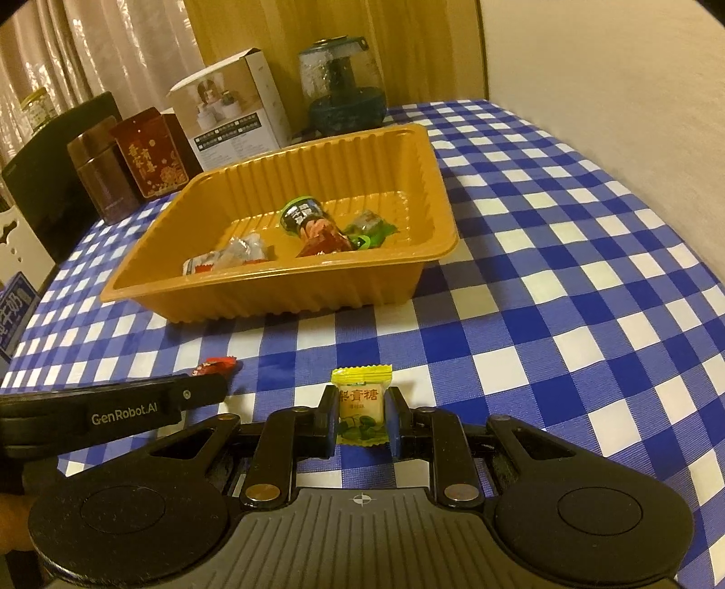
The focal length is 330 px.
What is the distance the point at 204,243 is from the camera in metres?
0.34

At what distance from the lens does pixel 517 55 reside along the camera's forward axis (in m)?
0.38

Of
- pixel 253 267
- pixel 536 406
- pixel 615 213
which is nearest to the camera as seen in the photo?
pixel 536 406

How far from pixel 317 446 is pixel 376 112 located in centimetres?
50.8

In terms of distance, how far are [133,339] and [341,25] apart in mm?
568

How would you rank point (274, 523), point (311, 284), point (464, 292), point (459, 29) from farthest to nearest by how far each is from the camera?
point (459, 29)
point (464, 292)
point (311, 284)
point (274, 523)

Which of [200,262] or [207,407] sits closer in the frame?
[207,407]

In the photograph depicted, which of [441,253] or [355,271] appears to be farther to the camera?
[355,271]

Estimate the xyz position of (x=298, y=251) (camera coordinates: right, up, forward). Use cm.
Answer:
(-5.7, 5.5, 29.6)

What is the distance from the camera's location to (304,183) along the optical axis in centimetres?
33.9

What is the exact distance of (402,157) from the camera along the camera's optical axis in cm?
30.9

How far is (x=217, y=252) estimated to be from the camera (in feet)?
0.95

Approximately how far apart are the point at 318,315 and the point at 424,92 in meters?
0.53

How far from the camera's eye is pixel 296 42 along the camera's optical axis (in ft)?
1.43

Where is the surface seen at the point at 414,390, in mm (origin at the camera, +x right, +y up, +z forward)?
(29, -44, 187)

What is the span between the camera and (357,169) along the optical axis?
325mm

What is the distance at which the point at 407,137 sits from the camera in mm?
296

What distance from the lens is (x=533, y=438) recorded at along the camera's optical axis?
0.244 ft

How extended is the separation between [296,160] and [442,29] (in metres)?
0.42

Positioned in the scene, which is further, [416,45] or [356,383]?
[416,45]

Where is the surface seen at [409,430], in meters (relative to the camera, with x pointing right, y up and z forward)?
(0.013, -0.032, 0.089)

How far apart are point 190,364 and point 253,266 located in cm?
10.6

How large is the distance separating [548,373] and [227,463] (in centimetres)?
17.3
